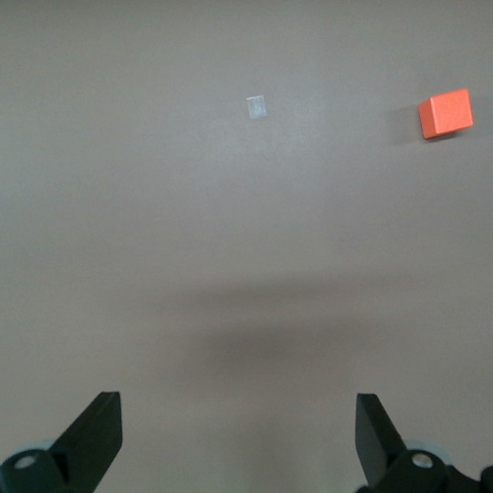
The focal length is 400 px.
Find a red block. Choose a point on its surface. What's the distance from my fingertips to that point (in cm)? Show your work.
Where the fingertips would meet: at (240, 401), depth ≈ 16.4 cm
Red block: at (445, 113), depth ≈ 51.5 cm
Forward = object depth - fingertip depth = 51.5 - 16.4 = 35.1 cm
Right of the fingertips ≈ 24.5 cm
Down from the fingertips ≈ -24.1 cm
Straight-line distance = √(forward² + right² + down²) = √(35.1² + 24.5² + (-24.1)²) = 49.1 cm
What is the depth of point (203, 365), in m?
0.631
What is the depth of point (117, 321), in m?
0.624
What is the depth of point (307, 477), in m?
0.656
